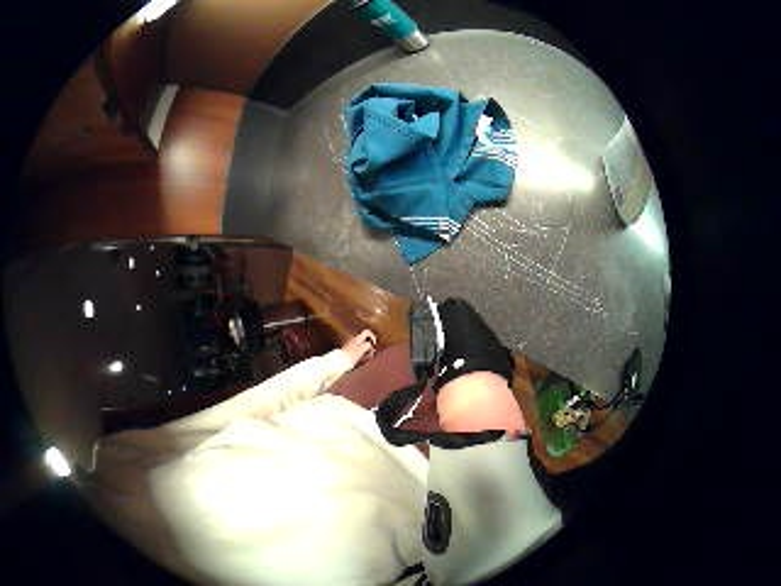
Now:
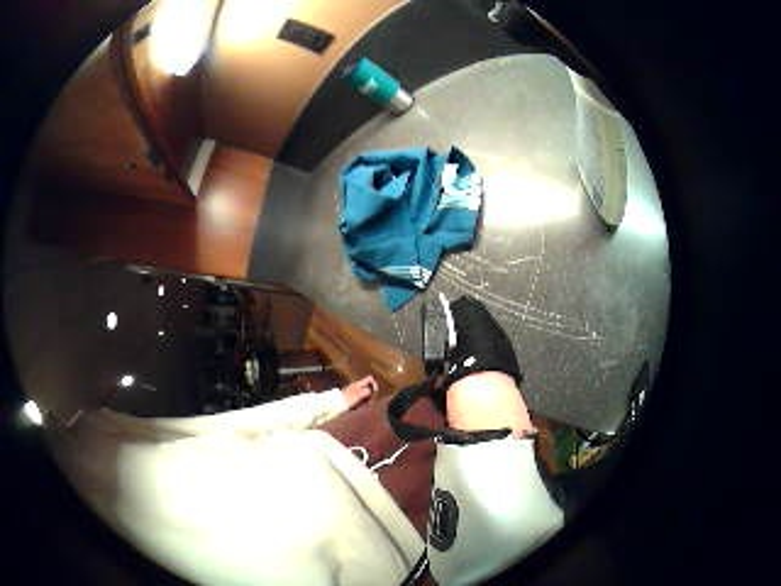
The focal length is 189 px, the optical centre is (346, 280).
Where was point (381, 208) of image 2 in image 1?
[411, 147]
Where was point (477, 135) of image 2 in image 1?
[504, 93]
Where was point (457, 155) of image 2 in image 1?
[493, 106]
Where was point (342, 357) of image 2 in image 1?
[326, 307]
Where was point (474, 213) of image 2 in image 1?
[510, 169]
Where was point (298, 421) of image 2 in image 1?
[308, 389]
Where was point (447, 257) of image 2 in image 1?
[477, 212]
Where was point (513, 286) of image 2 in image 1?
[541, 251]
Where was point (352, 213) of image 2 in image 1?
[375, 149]
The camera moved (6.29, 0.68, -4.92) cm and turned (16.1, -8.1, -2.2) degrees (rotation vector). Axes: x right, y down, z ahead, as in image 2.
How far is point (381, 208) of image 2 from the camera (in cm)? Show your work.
In image 1: (411, 147)
Lens distortion: too large to triangulate
Depth ≈ 26.3 cm
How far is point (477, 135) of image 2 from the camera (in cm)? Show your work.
In image 1: (504, 93)
Lens distortion: too large to triangulate
Depth ≈ 21.7 cm
